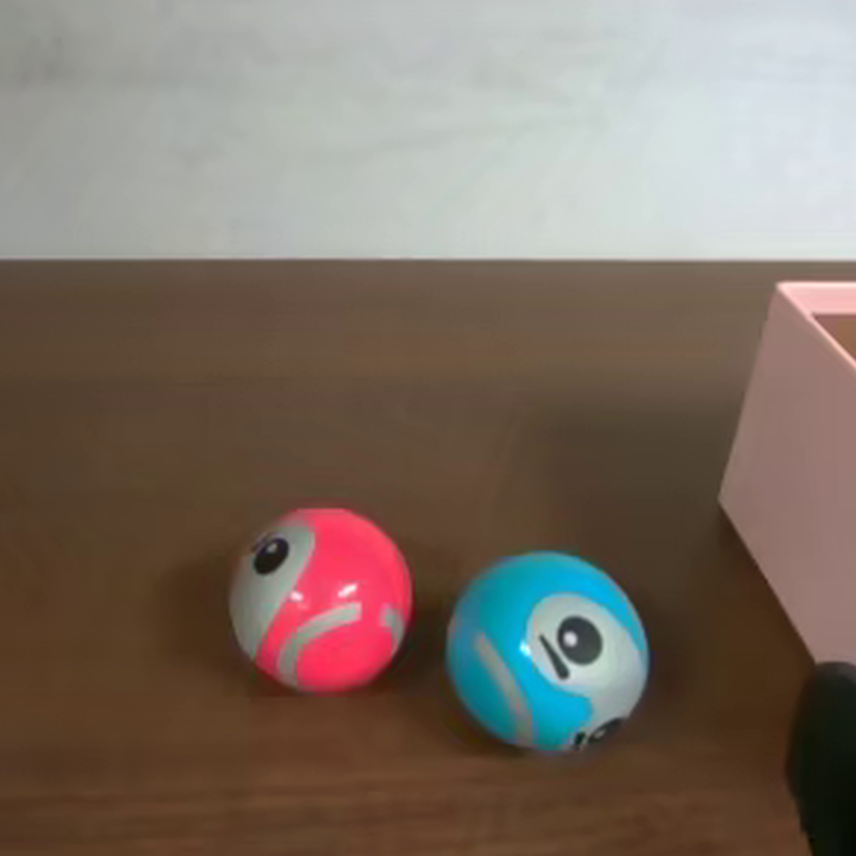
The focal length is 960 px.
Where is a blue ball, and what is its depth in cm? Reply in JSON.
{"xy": [551, 657], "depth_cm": 26.6}
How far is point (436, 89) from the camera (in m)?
0.576
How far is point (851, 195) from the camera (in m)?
0.619
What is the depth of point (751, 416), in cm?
37.0
